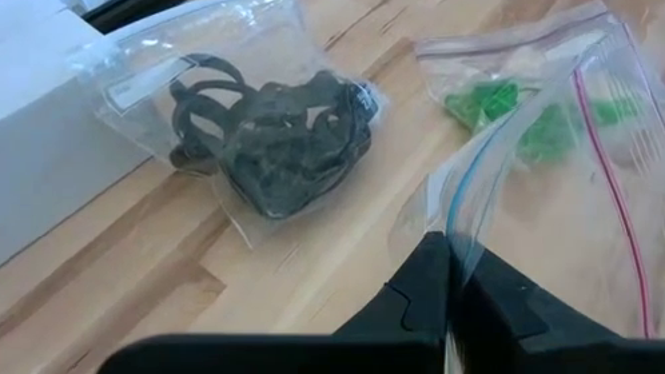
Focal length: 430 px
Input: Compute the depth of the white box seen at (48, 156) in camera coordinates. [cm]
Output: 23.5 centimetres
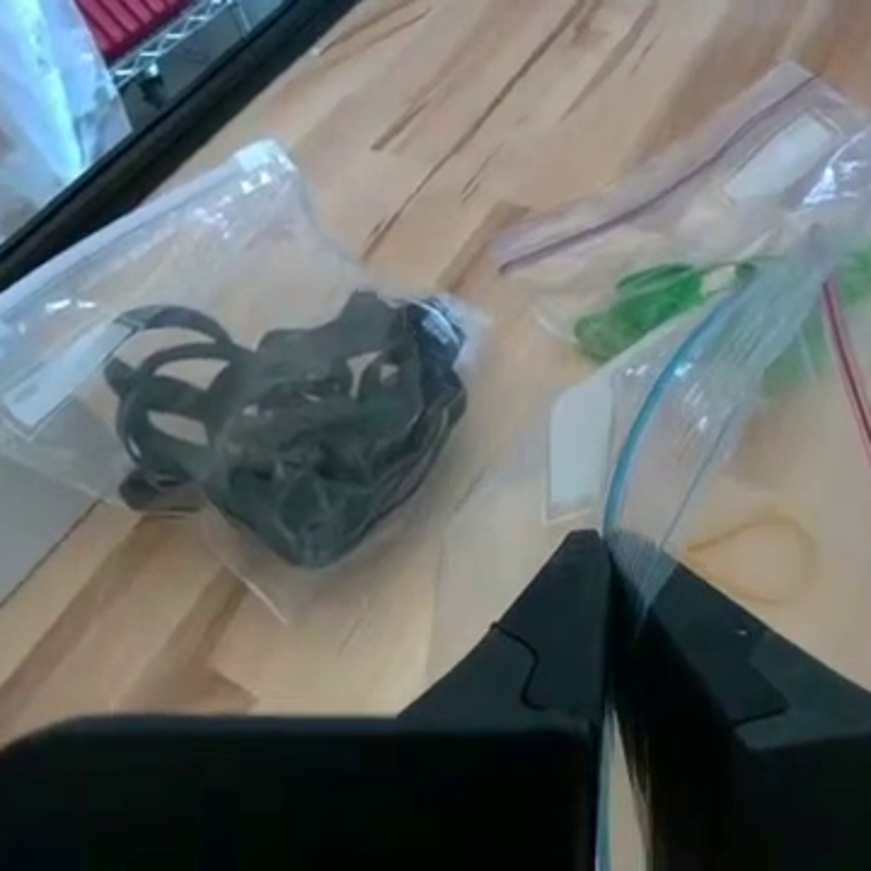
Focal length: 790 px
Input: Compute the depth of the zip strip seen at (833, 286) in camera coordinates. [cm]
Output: 32.0 centimetres
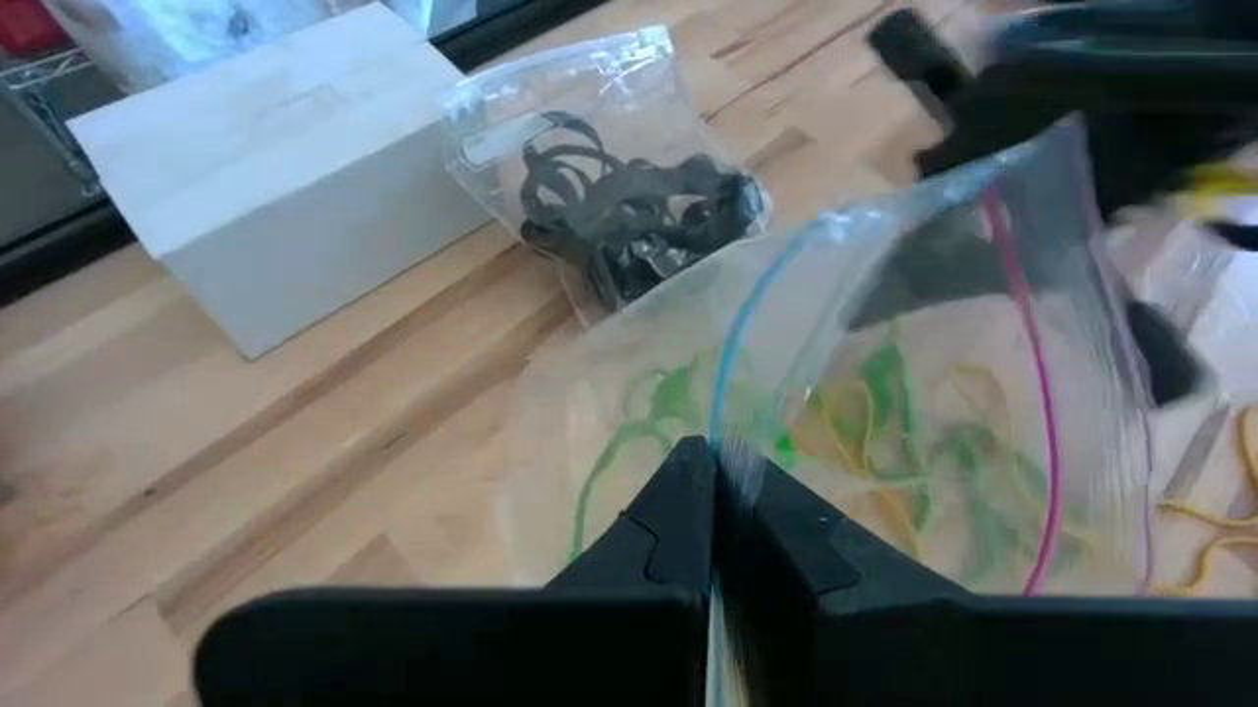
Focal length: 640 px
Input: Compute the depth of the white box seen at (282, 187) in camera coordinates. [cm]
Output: 26.6 centimetres
